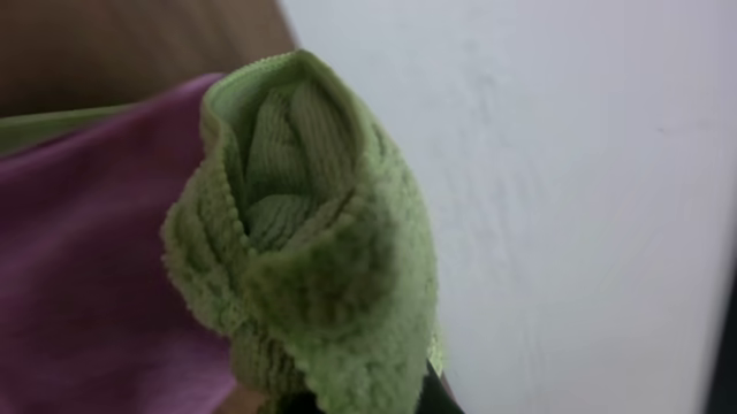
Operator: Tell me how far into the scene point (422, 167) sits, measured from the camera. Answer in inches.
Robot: 16.6
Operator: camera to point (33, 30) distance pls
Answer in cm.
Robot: 16.9
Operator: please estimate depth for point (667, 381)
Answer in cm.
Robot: 52.4
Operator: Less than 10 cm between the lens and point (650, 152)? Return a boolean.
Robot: False
